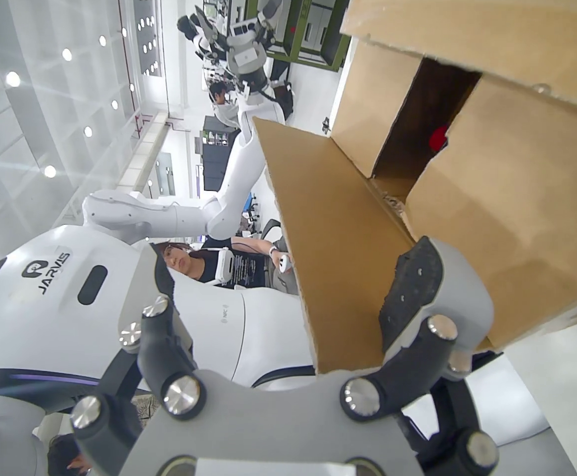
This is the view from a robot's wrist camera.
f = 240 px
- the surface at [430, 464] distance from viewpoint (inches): 2.4
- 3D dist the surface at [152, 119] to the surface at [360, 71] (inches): 270.0
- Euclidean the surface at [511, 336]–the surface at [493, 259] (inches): 1.6
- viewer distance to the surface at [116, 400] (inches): 2.6
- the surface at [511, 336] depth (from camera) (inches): 4.6
